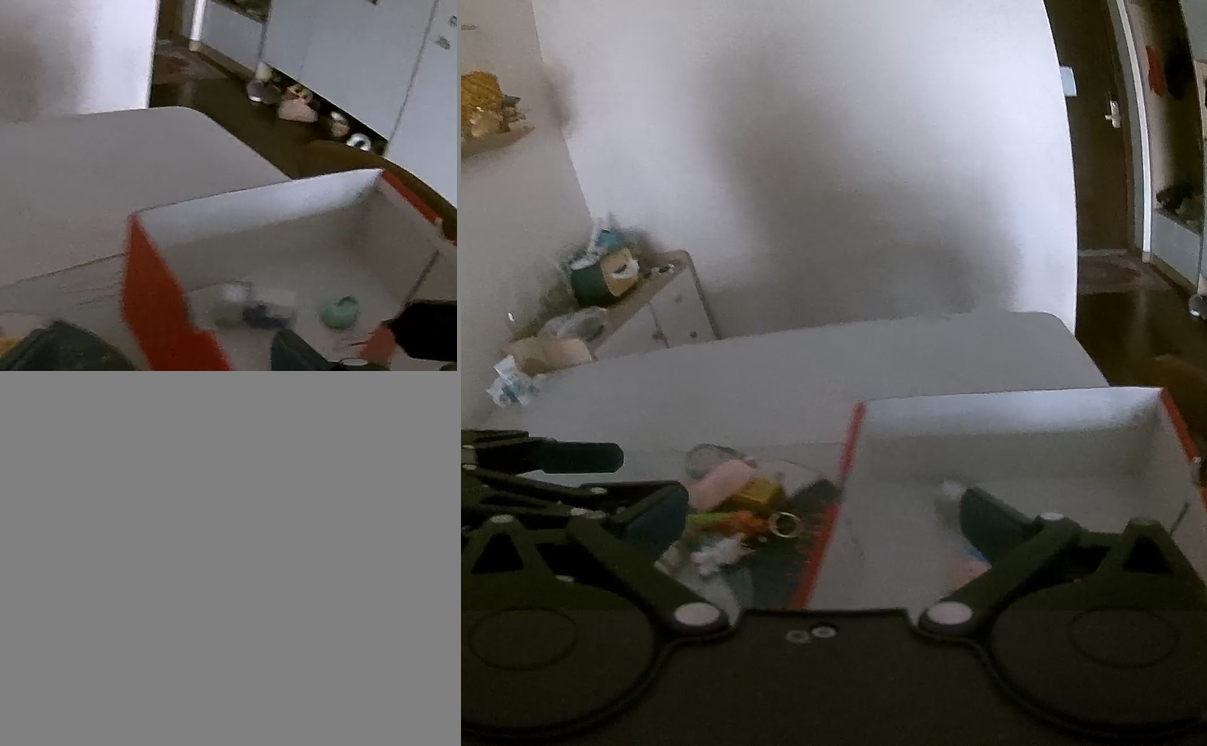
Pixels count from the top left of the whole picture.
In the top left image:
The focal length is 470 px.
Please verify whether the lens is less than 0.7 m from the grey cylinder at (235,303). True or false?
true
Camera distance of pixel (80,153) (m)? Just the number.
0.539
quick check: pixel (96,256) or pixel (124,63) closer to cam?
pixel (96,256)
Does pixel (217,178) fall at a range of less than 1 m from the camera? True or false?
true
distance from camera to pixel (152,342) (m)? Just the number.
0.329
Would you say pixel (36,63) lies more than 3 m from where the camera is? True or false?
false
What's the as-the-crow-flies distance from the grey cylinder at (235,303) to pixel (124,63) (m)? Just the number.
1.113
